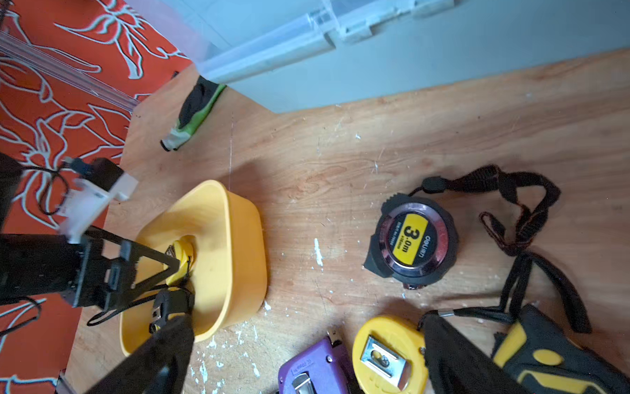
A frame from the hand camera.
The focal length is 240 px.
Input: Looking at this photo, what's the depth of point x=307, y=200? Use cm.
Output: I'd estimate 27.9cm.
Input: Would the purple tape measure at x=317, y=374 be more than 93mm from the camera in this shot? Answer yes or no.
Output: Yes.
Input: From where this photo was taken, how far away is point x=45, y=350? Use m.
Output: 0.582m or so.
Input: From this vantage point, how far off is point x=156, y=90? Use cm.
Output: Estimated at 68.0cm.
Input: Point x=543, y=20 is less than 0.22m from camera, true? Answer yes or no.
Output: Yes.
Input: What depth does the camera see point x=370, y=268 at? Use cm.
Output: The camera is 18.6cm from point x=370, y=268.
